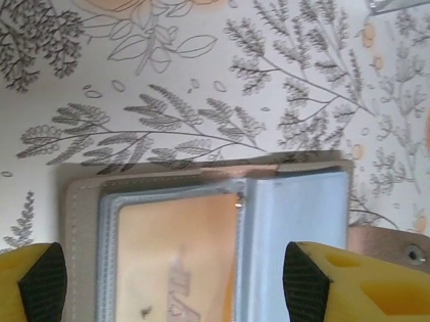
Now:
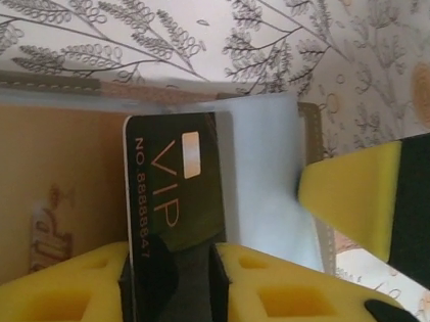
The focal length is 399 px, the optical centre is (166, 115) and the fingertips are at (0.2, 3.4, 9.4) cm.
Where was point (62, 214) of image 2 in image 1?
[186, 260]
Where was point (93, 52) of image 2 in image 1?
[193, 145]
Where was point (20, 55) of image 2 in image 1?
[152, 155]
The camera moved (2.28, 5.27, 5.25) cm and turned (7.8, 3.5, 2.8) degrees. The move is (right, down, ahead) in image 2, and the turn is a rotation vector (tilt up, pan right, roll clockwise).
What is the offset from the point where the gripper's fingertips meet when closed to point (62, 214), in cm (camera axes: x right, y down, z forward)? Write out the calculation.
In image 1: (186, 260)
Lens distortion: small
Without the rotation = (186, 260) rotated by (-7.8, -3.5, -2.8) degrees = (171, 324)
Shift in y = 324 - 214 = 110 px
Pixels from centre = 324 - 115 = 209 px
Depth = (focal length * move down - pixels from centre * move ahead) / shift = (399 * 5.27 - 209 * 5.25) / 110 = (2102.73 - 1097.25) / 110 = 1005.48 / 110 = 9.1 cm
Right of the camera = (x - centre x) * depth / focal length = (62 - 166) * 9.1 / 399 = -2.4 cm
Down from the camera = (y - centre y) * depth / focal length = (214 - 115) * 9.1 / 399 = 2.3 cm
From the fingertips = (right, down, depth) - fingertips = (-2.4, 2.3, 9.1) - (0.2, 3.4, 9.4) = (-2.6, -1.1, -0.3) cm
Between the fingers? maybe
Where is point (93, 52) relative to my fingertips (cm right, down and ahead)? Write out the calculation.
In image 1: (193, 145)
Lens distortion: small
Without the rotation = (193, 145) rotated by (-7.8, -3.5, -2.8) degrees = (172, 200)
Shift in y = 200 - 52 = 148 px
Pixels from centre = 200 - 115 = 85 px
Depth = (focal length * move down - pixels from centre * move ahead) / shift = (399 * 5.27 - 85 * 5.25) / 148 = (2102.73 - 446.25) / 148 = 1656.48 / 148 = 11.2 cm
Right of the camera = (x - centre x) * depth / focal length = (93 - 166) * 11.2 / 399 = -2.0 cm
Down from the camera = (y - centre y) * depth / focal length = (52 - 115) * 11.2 / 399 = -1.8 cm
From the fingertips = (right, down, depth) - fingertips = (-2.0, -1.8, 11.2) - (0.2, 3.4, 9.4) = (-2.2, -5.2, 1.8) cm
Between the fingers? no
